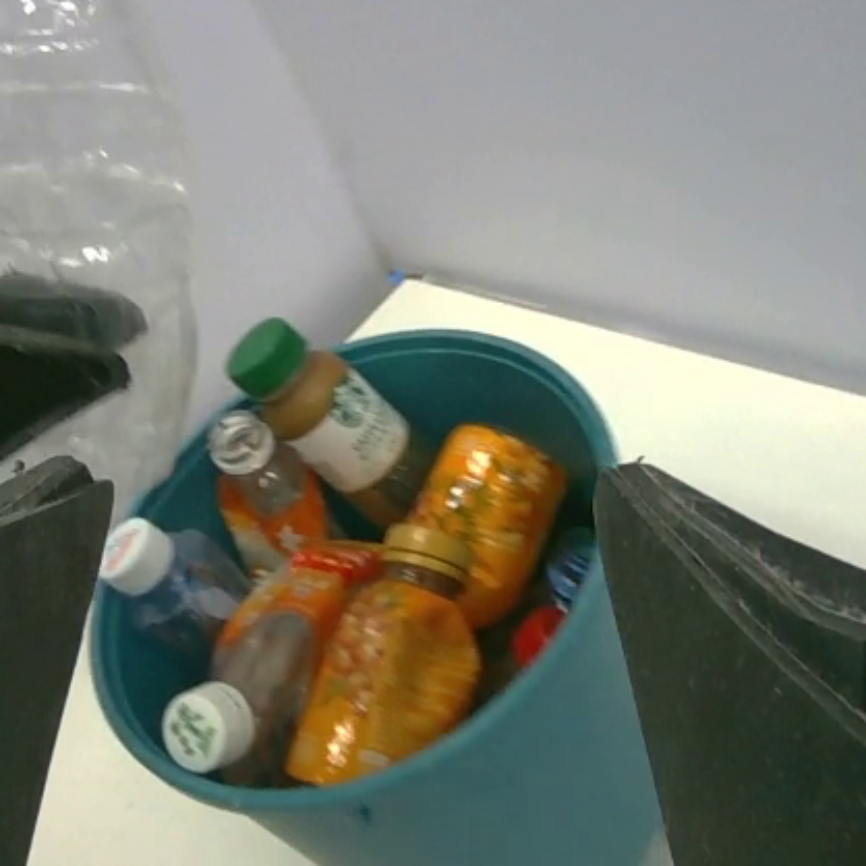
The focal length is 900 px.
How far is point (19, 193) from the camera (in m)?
0.230
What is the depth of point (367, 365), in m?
0.485
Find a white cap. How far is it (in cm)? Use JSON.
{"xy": [210, 722], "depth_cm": 33.8}
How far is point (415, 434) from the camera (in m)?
0.483
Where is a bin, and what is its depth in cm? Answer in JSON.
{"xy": [529, 788], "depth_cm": 34.1}
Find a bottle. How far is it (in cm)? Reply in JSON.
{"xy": [332, 419], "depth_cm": 44.3}
